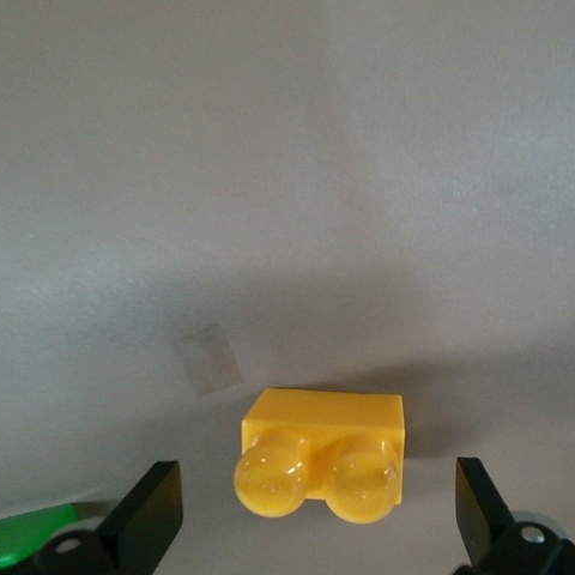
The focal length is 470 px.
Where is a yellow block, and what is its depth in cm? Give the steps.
Pixel: (331, 446)
Endpoints: (243, 450), (403, 460)
Size in the image = sqrt((403 - 243)^2 + (460 - 450)^2) = 160 px
Real size ≈ 5.9 cm
Depth = focal length * real size / size in the image = 470 * 5.9 / 160 = 17.3 cm
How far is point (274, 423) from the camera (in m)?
0.177
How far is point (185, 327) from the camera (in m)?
0.209
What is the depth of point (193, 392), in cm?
21.2
